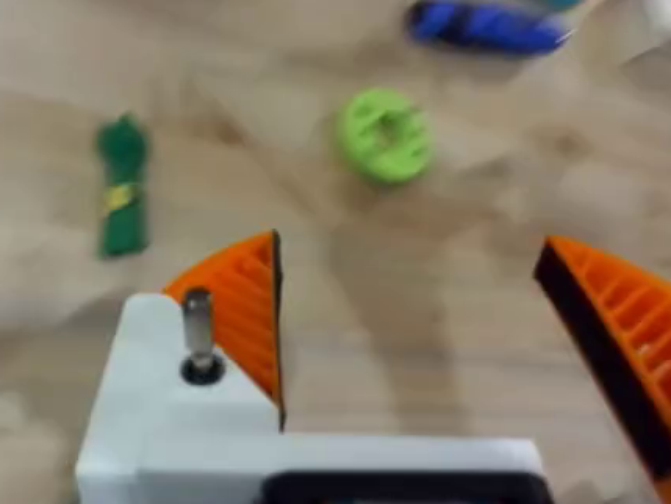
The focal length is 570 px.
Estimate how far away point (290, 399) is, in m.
0.434
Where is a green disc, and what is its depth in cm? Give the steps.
Location: (383, 132)
Edges: (350, 101), (420, 171)
Size in pixels = √((420 − 350)² + (171 − 101)²) = 99 px
Physical size ≈ 8.9 cm
Depth = focal length × physical size / size in pixels = 570 × 8.9 / 99 = 51.2 cm
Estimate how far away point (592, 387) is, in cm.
58.4
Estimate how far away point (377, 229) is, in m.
0.504
